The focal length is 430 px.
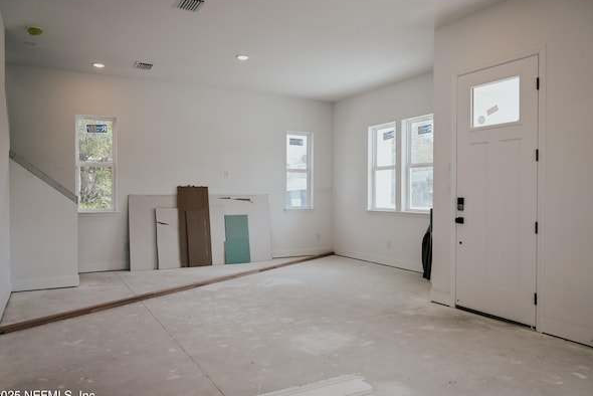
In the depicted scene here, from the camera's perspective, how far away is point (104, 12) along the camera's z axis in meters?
4.29

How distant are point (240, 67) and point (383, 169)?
281 centimetres

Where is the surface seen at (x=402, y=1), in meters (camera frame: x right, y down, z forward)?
(0.99, -1.83, 3.97)

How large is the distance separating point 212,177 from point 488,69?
15.4 feet

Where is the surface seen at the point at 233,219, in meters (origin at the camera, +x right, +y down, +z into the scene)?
(-1.07, 0.37, 7.35)

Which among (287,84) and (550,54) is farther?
(287,84)

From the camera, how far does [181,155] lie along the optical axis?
23.2 feet

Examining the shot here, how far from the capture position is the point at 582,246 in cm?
327

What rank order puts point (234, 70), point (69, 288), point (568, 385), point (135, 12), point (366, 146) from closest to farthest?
1. point (568, 385)
2. point (135, 12)
3. point (69, 288)
4. point (234, 70)
5. point (366, 146)

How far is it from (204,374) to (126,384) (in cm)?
46

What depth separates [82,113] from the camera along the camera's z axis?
251 inches

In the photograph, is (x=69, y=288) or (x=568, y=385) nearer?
(x=568, y=385)

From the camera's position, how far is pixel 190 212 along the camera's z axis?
7.00 m

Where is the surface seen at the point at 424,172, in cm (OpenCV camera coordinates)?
(192, -38, 636)

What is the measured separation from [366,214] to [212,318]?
13.3ft

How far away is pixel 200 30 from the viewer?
4730mm

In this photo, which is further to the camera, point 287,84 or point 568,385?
point 287,84

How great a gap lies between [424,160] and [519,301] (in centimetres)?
302

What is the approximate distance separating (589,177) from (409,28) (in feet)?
7.81

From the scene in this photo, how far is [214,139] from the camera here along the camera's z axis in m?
7.32

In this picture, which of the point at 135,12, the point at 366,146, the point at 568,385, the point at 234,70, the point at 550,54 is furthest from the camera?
the point at 366,146

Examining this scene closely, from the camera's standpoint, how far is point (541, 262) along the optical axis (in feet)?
11.6

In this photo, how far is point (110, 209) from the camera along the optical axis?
661 cm
